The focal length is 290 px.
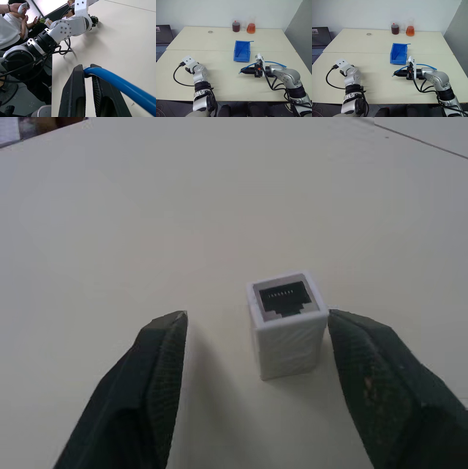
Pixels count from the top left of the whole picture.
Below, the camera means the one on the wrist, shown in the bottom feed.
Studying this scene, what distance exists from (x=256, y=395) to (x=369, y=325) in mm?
45

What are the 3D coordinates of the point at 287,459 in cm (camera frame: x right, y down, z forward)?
(1.7, 5.1, 8.8)

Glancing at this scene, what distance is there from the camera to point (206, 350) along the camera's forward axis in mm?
111

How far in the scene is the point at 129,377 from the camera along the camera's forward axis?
0.062 meters

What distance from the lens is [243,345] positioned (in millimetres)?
112

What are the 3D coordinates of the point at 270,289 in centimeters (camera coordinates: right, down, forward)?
(1.2, -0.1, 9.3)

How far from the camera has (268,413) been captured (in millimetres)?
97

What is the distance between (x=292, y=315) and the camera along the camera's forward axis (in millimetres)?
85

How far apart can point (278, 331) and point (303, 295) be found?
1.4 centimetres

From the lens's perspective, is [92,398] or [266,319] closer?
[92,398]

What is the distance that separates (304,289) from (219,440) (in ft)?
0.181

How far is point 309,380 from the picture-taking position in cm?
10.3

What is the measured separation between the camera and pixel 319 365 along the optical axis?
105 millimetres

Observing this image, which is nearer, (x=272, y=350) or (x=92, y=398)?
(x=92, y=398)

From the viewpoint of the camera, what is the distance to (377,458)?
0.068 metres

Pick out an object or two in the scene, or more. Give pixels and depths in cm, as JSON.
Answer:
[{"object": "white coupler", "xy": [287, 323], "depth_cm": 8.4}]
